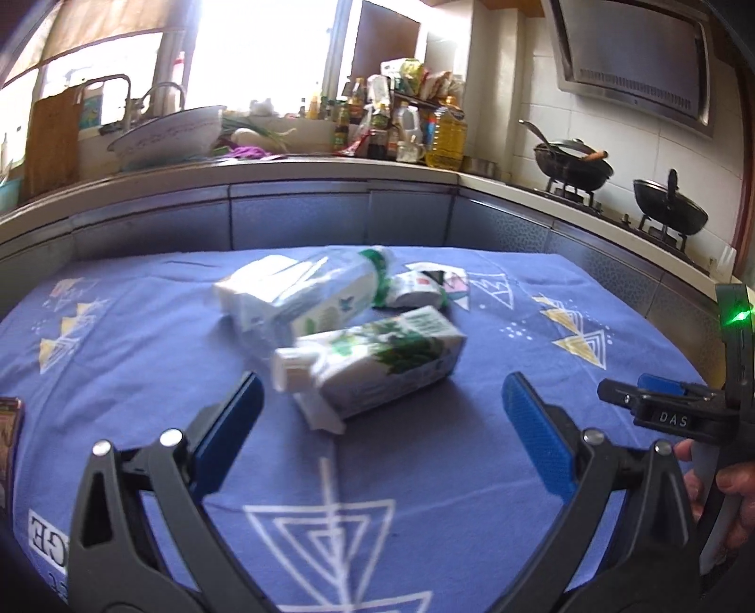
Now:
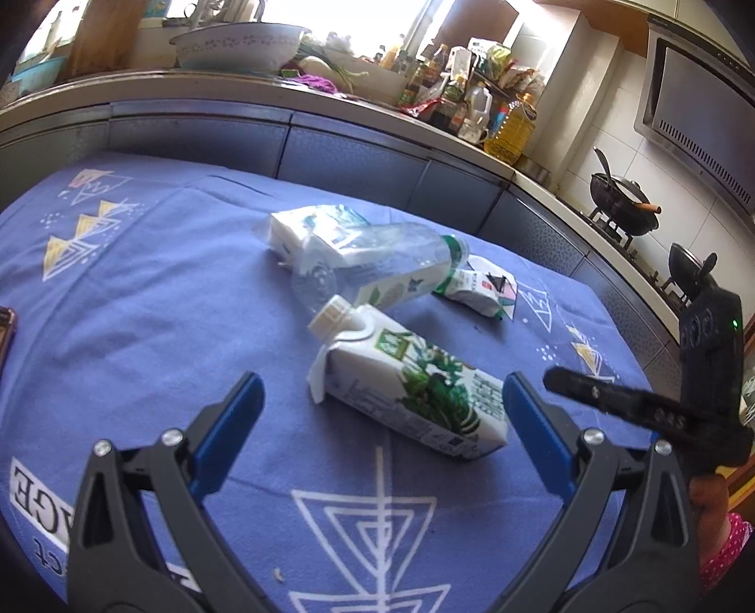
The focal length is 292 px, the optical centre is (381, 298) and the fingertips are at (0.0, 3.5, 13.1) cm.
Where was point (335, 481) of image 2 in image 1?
[282, 493]
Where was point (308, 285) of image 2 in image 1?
[255, 338]
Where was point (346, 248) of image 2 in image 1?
[273, 294]
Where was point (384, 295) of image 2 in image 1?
[319, 323]
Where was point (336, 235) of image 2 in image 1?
[262, 284]
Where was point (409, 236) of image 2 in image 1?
[328, 262]
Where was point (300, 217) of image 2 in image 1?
[235, 278]
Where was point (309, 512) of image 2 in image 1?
[261, 525]
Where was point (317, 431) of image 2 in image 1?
[263, 451]
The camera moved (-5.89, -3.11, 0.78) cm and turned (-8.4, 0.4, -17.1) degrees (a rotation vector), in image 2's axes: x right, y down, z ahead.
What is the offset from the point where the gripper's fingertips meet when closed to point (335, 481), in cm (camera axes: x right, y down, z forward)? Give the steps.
In image 1: (282, 493)
Lens distortion: too large to triangulate
Estimated depth ~ 13.6 cm
Right of the camera ~ -2.5 cm
Down from the camera ~ 10.0 cm
Offset = (right, down, depth) - fingertips = (-2.5, 10.0, 13.6) - (0.0, 3.5, 13.1) = (-2.5, 6.5, 0.5) cm
Would the fingertips close on that exact spot? no
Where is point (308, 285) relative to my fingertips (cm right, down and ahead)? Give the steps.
In image 1: (255, 338)
Lens distortion: too large to triangulate
Estimated depth ~ 20.4 cm
Right of the camera = (x - centre x) * depth / focal length = (308 - 381) * 20.4 / 292 = -5.1 cm
Down from the camera = (y - centre y) * depth / focal length = (285 - 298) * 20.4 / 292 = -0.9 cm
Offset = (right, down, depth) - fingertips = (-5.1, -0.9, 20.4) - (0.0, 3.5, 13.1) = (-5.1, -4.4, 7.3) cm
Would the fingertips close on that exact spot? no
